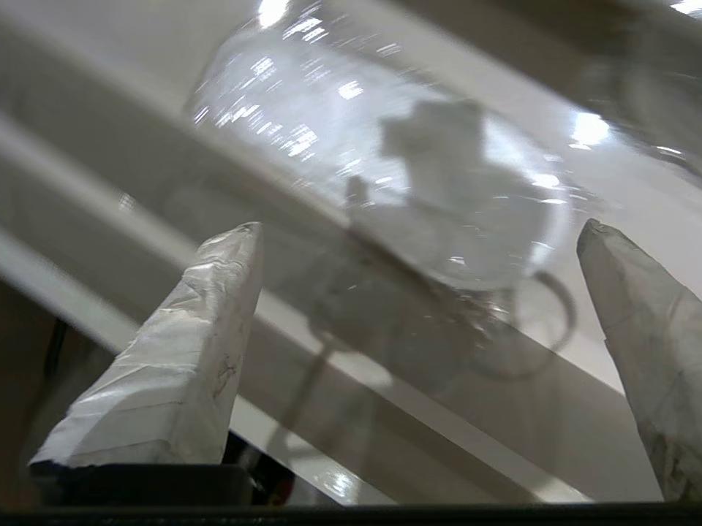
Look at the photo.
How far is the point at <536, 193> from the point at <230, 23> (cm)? 27.6
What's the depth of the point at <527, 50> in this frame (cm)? 30.9
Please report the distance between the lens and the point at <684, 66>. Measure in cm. 26.3
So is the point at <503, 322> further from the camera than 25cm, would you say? yes
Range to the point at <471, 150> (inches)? 12.5
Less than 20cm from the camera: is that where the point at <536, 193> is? no
